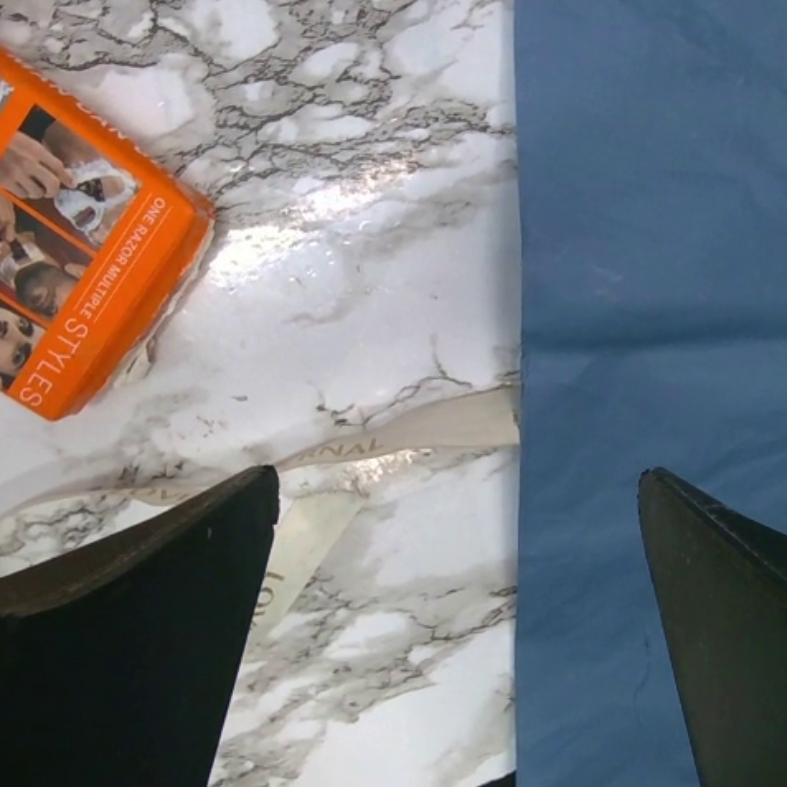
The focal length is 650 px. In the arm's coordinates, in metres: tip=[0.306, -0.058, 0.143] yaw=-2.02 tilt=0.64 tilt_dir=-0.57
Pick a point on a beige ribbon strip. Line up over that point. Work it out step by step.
Beige ribbon strip: pixel (396, 431)
Spot straight below the gripper: (441, 373)
Error right in the picture ~ -0.020 m
Error up in the picture ~ -0.024 m
Picture right, in the arm's axes = (cos(yaw), sin(yaw)) = (cos(-2.02), sin(-2.02)) = (-0.434, -0.901)
Picture up, in the arm's axes = (-sin(yaw), cos(yaw)) = (0.901, -0.434)
Move = error right * picture right + error up * picture up = -0.020 * (-0.434, -0.901) + (-0.024) * (0.901, -0.434) = (-0.013, 0.028) m
Target = tip + move = (0.306, -0.058) + (-0.013, 0.028) = (0.293, -0.030) m
Distance to move = sqrt((-0.013)**2 + 0.028**2) = 0.031 m
Lined up before moving (within 0.02 m)? 0.031 >= 0.02, so no
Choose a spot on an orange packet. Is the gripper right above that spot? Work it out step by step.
Orange packet: pixel (68, 263)
Spot straight below the gripper: (441, 373)
Error right in the picture ~ -0.130 m
Error up in the picture ~ 0.048 m
Picture right, in the arm's axes = (cos(yaw), sin(yaw)) = (cos(-2.02), sin(-2.02)) = (-0.434, -0.901)
Picture up, in the arm's axes = (-sin(yaw), cos(yaw)) = (0.901, -0.434)
Move = error right * picture right + error up * picture up = -0.130 * (-0.434, -0.901) + 0.048 * (0.901, -0.434) = (0.100, 0.096) m
Target = tip + move = (0.306, -0.058) + (0.100, 0.096) = (0.406, 0.038) m
Distance to move = sqrt(0.100**2 + 0.096**2) = 0.139 m
Lined up (within 0.02 m)? 0.139 >= 0.02, so no
